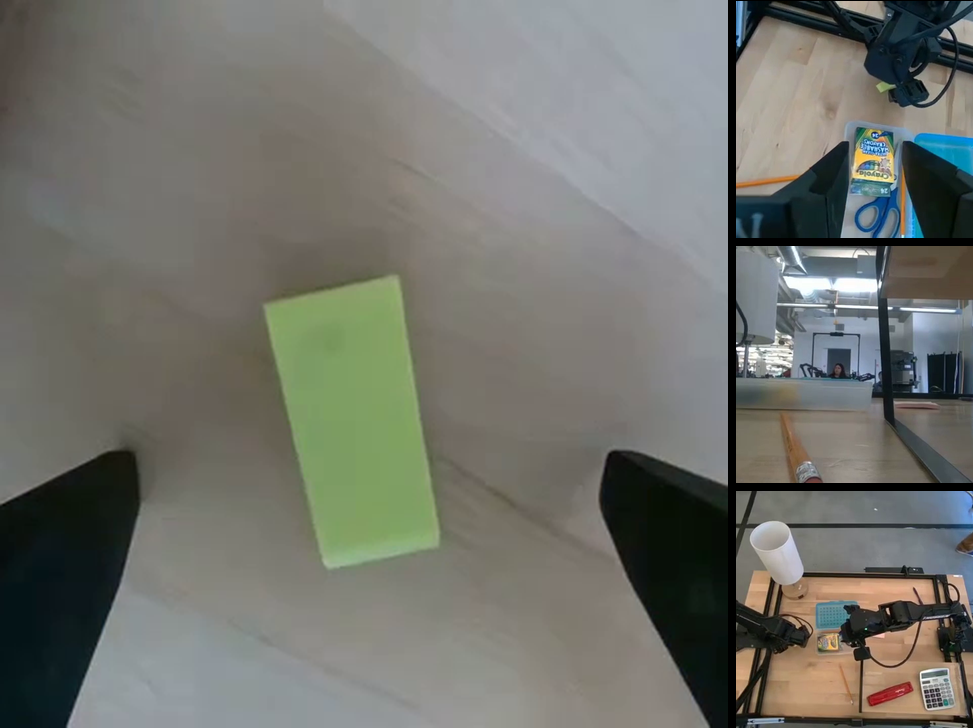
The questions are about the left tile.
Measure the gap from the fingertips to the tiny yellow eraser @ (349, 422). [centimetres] The fingertips are 1.1cm from the tiny yellow eraser @ (349, 422).
